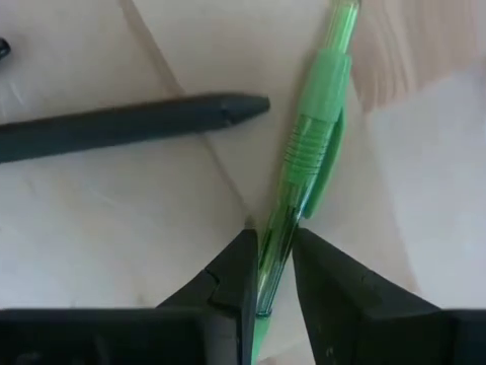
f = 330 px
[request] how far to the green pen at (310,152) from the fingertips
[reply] 1.3 in
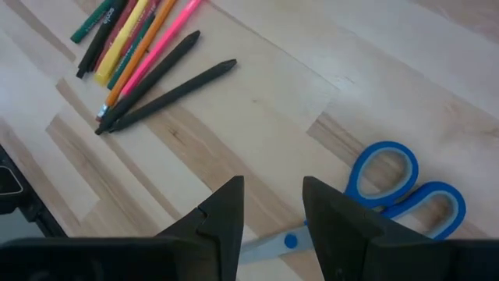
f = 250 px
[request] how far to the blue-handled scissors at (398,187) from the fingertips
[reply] 4.5 in
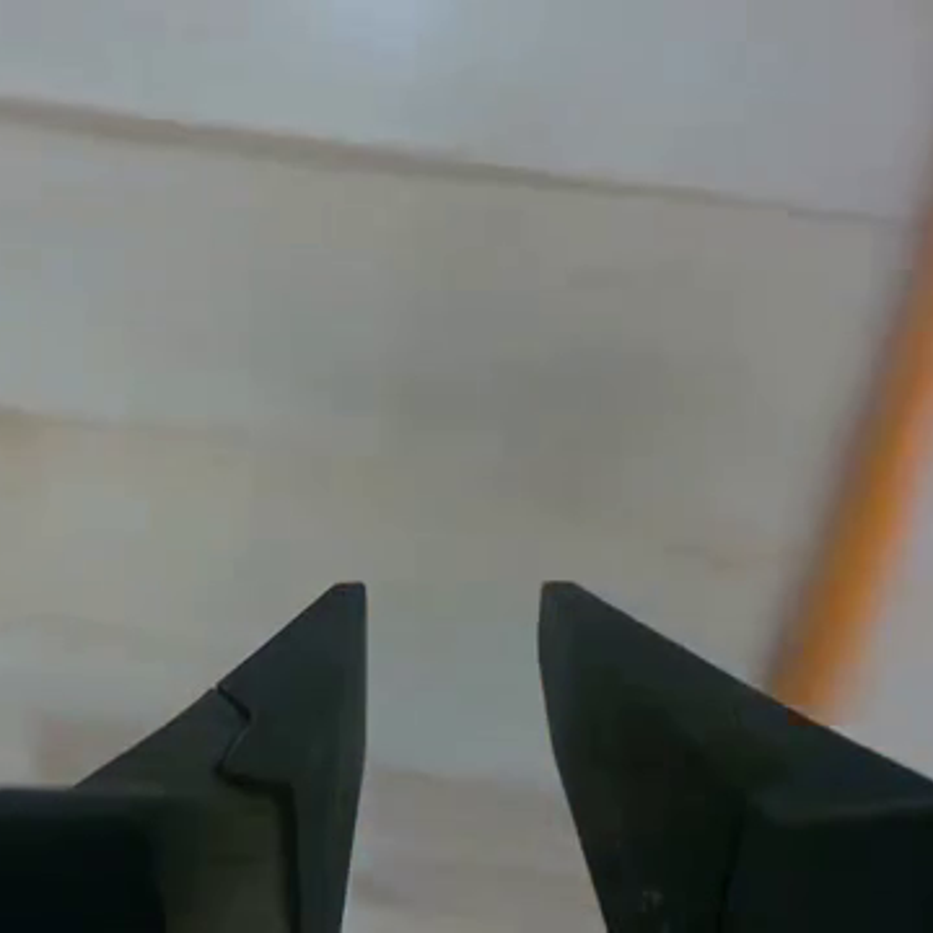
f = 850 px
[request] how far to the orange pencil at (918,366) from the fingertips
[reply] 2.8 in
